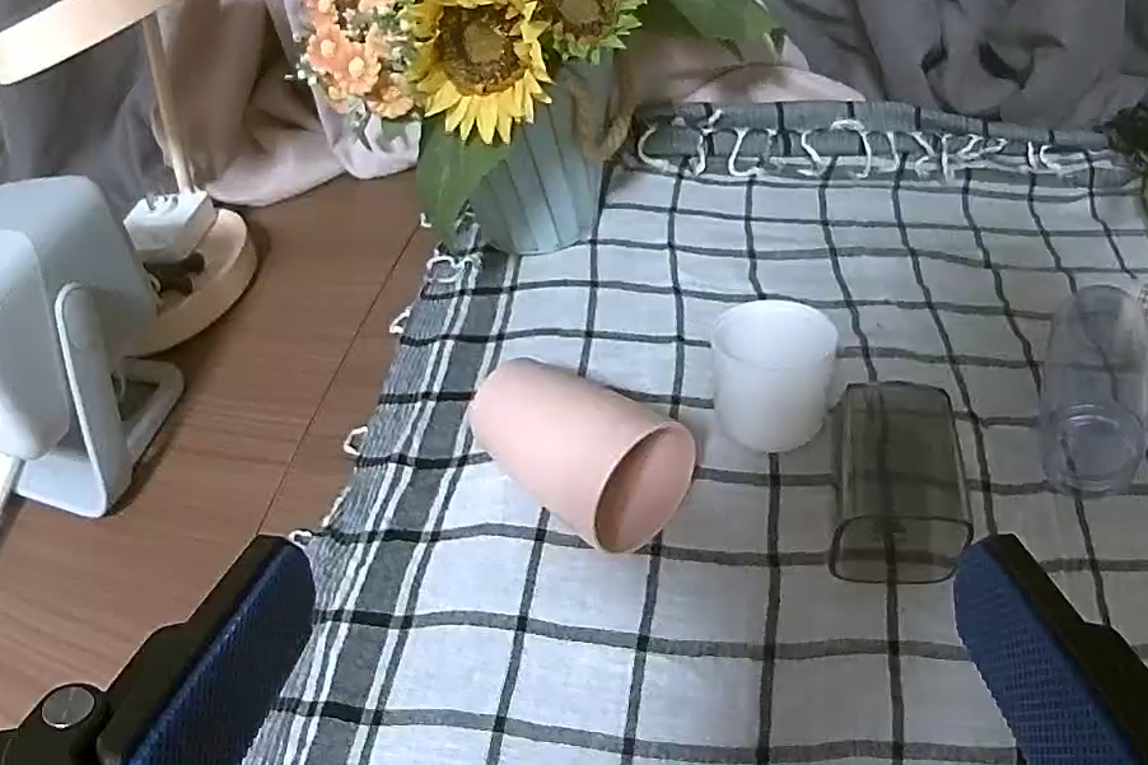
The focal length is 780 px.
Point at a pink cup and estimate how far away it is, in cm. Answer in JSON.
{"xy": [587, 456], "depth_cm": 35.9}
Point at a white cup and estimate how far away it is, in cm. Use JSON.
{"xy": [774, 373], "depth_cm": 39.0}
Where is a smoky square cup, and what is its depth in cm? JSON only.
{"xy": [899, 500], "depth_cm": 39.8}
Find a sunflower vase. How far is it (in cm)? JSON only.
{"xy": [536, 195], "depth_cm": 56.0}
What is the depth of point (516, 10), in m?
0.399
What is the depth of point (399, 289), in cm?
58.8
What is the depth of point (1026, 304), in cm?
51.3
